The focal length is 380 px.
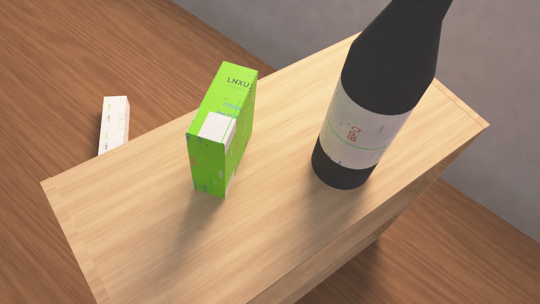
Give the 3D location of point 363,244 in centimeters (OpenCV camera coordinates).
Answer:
(17.3, 17.1, 70.4)

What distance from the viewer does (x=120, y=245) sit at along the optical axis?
312mm

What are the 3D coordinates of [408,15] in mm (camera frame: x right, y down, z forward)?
(78, -77, 214)

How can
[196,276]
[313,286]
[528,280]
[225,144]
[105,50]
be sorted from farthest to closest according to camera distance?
[105,50], [528,280], [313,286], [196,276], [225,144]

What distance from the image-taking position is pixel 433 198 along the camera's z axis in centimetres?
78.3

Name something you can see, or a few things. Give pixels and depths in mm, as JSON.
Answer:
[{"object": "box", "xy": [222, 129], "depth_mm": 275}]

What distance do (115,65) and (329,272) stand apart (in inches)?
26.16

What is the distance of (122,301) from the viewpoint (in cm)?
28.9

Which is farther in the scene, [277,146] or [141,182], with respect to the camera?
[277,146]

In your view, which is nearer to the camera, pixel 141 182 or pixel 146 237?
pixel 146 237

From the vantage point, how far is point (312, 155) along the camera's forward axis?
368 millimetres

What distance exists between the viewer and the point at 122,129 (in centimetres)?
75.5

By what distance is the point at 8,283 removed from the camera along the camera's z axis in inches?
24.41

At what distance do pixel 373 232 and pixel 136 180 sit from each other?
1.652 ft

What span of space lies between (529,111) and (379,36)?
2.178 feet

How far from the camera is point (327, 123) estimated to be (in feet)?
1.026

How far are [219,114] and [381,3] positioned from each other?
63.9cm

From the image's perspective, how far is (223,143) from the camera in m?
0.268
